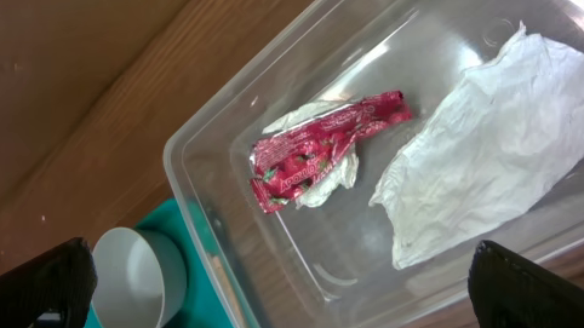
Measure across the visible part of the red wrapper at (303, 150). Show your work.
True span ~ 13.0 cm
Edge pixels: (252, 186), (389, 92)
Span in the image = sqrt((389 - 252)**2 + (186 - 92)**2) = 166 px
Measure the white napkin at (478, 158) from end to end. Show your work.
True span ~ 17.9 cm
Edge pixels: (392, 245), (583, 54)
Span in the image = sqrt((583 - 392)**2 + (245 - 54)**2) = 270 px
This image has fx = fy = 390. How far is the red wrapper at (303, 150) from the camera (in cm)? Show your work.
Distance from the camera = focal length * true span / span in the image = 390 * 13.0 / 166 = 30.5 cm
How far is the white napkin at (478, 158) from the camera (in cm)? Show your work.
Distance from the camera = focal length * true span / span in the image = 390 * 17.9 / 270 = 25.9 cm
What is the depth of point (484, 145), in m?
0.274
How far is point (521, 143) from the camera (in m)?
0.261
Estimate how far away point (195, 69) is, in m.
0.444
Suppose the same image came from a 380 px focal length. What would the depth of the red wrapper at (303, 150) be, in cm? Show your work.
Distance from the camera = focal length * true span / span in the image = 380 * 13.0 / 166 = 29.8 cm
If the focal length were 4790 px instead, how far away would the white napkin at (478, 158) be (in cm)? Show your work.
Distance from the camera = focal length * true span / span in the image = 4790 * 17.9 / 270 = 317.6 cm
